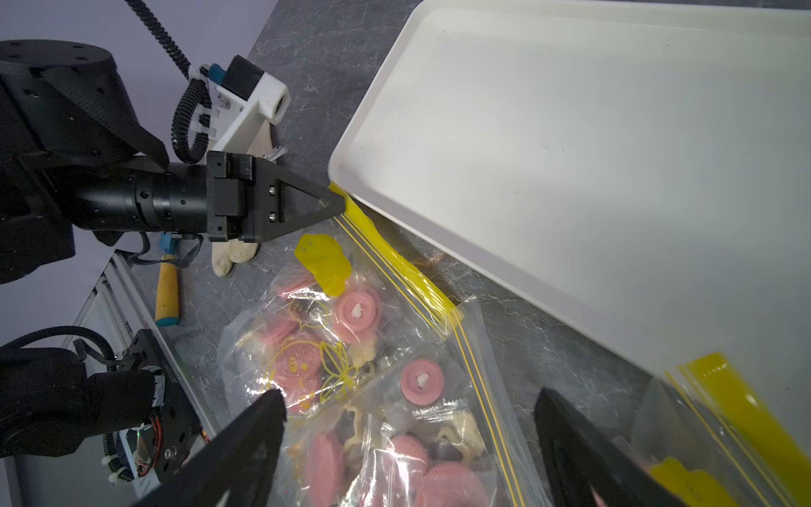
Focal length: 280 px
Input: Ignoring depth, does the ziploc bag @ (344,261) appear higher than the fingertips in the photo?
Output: Yes
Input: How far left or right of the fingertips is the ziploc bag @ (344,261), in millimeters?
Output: Left 56 mm
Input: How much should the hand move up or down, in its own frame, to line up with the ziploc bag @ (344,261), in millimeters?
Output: Down 34 mm
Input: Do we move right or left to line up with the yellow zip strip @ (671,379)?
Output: Right
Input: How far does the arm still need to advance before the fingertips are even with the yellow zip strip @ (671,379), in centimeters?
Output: 4.6 cm
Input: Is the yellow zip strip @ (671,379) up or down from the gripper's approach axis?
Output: Down
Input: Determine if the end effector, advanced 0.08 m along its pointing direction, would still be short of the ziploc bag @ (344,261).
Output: Yes
